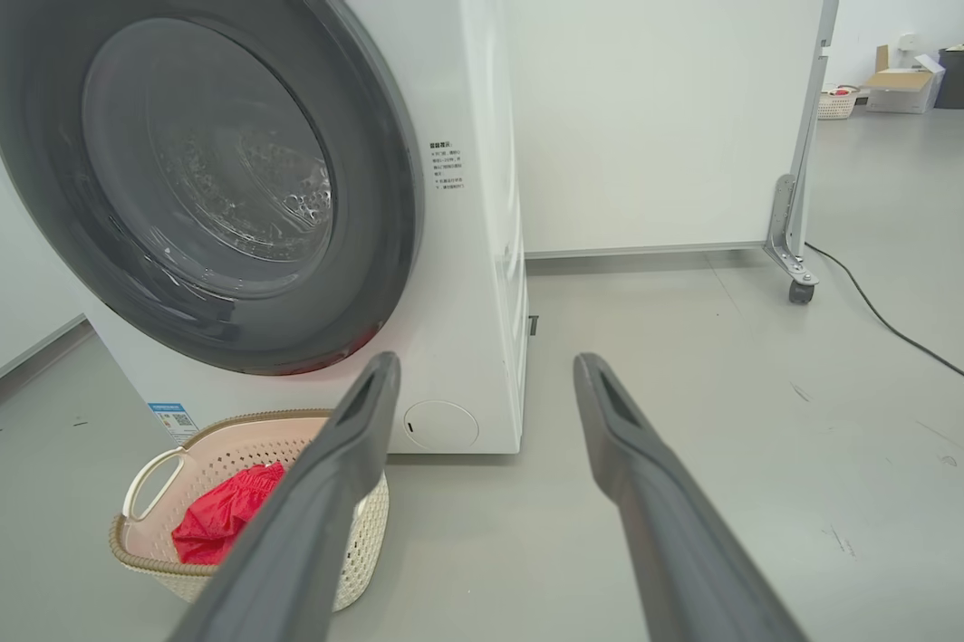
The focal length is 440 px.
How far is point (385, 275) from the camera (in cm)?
44.8
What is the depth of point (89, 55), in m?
0.407
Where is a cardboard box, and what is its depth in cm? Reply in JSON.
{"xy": [901, 87], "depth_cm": 218.1}
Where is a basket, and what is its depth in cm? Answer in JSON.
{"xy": [265, 437], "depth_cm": 62.4}
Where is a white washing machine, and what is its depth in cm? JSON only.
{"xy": [254, 152], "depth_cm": 47.5}
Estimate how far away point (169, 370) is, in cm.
63.2
